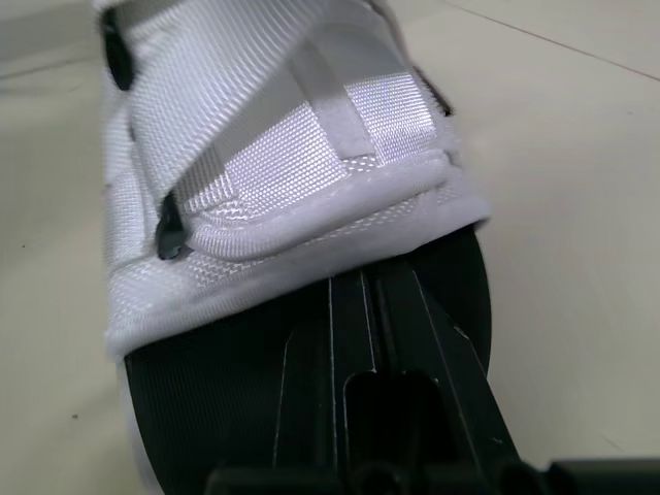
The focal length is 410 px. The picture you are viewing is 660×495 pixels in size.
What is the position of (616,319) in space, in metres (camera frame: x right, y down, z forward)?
(0.076, 0.019, 0.107)

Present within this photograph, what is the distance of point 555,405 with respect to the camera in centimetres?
9.4

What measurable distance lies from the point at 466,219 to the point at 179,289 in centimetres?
6.4

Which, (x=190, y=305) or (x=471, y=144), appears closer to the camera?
(x=190, y=305)

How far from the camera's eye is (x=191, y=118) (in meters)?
0.082

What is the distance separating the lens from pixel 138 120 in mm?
87

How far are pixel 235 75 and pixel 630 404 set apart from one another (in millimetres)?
117

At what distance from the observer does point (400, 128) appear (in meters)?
0.088

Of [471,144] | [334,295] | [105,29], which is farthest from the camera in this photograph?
[471,144]

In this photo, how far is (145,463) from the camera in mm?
81

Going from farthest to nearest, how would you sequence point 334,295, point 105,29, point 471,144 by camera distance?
point 471,144
point 105,29
point 334,295

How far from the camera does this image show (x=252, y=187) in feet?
0.268

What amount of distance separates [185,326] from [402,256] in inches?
1.86

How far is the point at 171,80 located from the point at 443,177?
0.061 m

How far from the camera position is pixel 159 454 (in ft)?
0.263

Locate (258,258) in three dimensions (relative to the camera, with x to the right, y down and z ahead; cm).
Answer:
(-1.5, 0.2, 8.0)

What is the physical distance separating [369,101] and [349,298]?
4.5 cm

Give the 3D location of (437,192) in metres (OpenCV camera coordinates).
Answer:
(0.022, -0.012, 0.086)

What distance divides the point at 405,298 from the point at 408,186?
2.4 centimetres

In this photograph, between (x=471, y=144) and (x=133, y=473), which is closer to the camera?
(x=133, y=473)

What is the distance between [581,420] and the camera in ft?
0.304

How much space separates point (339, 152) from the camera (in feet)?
0.269
